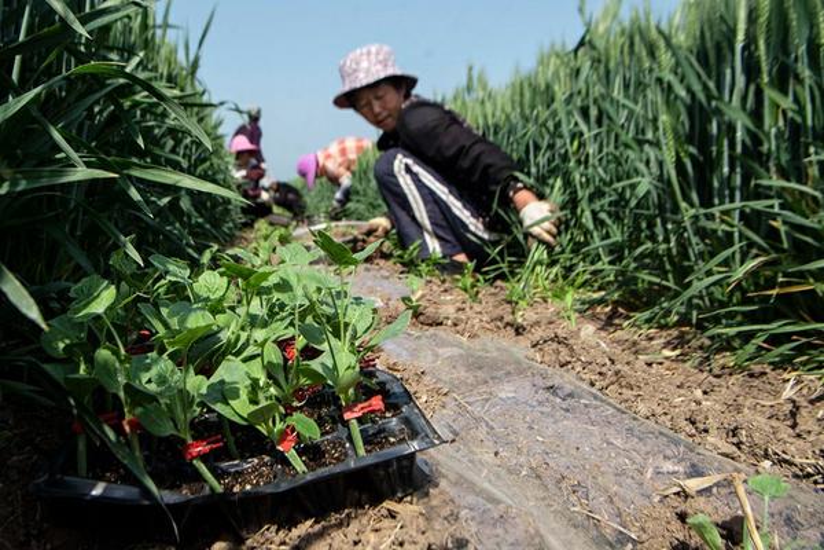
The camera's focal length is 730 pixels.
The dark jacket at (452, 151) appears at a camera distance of 243 cm.
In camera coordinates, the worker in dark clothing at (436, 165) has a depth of 254 cm.
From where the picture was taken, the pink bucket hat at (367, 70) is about 263 cm away.
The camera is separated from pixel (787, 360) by 155 cm.
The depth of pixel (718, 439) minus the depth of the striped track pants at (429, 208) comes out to -118 cm.
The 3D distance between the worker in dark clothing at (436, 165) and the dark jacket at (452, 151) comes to 13 cm.
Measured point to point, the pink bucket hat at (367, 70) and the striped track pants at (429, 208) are 55 cm apart.
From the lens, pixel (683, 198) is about 184 cm away.
